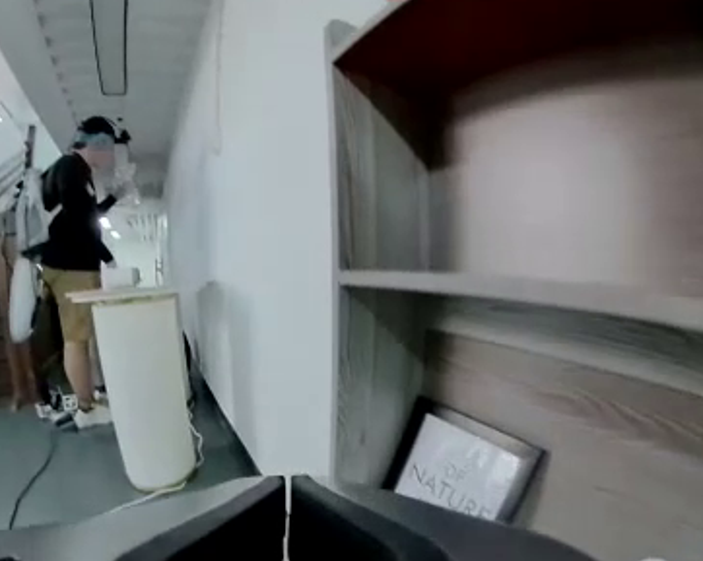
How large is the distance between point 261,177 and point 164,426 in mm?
912

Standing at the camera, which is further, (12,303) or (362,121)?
(12,303)

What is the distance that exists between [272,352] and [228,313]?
47.8cm

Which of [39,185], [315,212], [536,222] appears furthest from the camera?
[39,185]

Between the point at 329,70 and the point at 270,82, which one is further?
the point at 270,82

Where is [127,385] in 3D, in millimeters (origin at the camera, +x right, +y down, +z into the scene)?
(-747, 336, 753)

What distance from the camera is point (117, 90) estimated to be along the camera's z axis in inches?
66.06

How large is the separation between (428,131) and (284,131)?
0.45m

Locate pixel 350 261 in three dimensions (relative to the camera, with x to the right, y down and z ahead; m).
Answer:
(-0.001, -0.018, 0.283)

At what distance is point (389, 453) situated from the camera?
32.9cm

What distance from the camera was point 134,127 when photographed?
272.1 centimetres

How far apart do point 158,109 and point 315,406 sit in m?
3.44

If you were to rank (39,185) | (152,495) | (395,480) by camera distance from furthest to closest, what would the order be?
(39,185) → (152,495) → (395,480)

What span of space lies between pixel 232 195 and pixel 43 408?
1.82m

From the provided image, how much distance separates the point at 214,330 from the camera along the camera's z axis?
53.90 inches

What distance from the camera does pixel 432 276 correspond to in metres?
0.20

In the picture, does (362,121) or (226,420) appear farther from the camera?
(226,420)

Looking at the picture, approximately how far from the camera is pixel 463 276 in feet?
0.59

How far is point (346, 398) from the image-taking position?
0.935 ft

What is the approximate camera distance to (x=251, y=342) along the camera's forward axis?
0.92 m

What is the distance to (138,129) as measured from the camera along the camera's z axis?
2773mm

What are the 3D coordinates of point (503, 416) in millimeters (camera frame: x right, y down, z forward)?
(163, 132, 277)

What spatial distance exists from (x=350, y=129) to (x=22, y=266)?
157.3 cm
